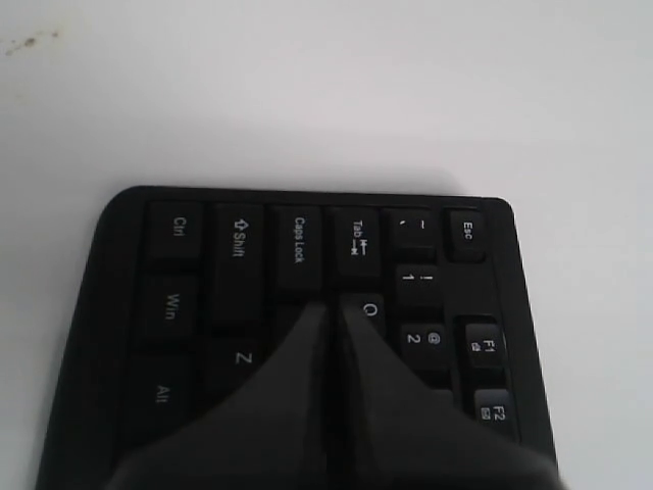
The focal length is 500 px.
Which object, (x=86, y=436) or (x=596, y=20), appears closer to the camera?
(x=86, y=436)

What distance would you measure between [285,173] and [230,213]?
1.49 inches

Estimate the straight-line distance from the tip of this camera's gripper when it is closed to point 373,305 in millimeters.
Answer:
40

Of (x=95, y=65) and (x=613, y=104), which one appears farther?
(x=613, y=104)

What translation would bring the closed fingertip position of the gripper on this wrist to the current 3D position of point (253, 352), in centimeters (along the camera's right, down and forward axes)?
(-2.3, 0.4, 2.6)

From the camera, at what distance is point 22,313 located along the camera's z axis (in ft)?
0.520

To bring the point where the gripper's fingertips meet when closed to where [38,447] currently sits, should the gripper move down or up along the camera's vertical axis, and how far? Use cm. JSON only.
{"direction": "down", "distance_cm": 3.1}

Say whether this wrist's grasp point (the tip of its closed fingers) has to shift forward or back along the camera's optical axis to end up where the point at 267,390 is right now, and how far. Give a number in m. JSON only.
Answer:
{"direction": "back", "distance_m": 0.045}

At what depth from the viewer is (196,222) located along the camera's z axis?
0.522 ft

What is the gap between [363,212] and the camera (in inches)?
6.63

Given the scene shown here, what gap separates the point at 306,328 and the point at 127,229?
86 millimetres

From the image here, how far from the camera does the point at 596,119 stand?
0.739 ft

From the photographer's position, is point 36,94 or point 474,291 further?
point 36,94

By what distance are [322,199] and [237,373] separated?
0.063 m

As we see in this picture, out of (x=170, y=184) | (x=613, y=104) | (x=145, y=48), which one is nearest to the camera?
(x=170, y=184)

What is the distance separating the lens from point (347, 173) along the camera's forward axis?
0.196 m

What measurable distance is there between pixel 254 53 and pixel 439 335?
13.5 centimetres

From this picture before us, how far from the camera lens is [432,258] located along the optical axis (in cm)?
16.7

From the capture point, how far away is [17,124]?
182 millimetres

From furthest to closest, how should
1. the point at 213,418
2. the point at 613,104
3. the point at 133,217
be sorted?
the point at 613,104 → the point at 133,217 → the point at 213,418

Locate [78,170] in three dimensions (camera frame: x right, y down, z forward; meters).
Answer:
(-0.088, -0.019, 0.179)

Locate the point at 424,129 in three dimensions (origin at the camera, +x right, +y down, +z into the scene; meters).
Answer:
(0.041, -0.040, 0.210)

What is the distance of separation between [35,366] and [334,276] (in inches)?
3.72

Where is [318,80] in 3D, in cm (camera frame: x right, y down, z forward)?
(-0.3, -6.0, 21.0)

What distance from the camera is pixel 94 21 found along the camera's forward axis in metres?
0.204

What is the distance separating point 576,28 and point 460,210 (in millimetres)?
136

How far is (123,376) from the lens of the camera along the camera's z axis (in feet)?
0.467
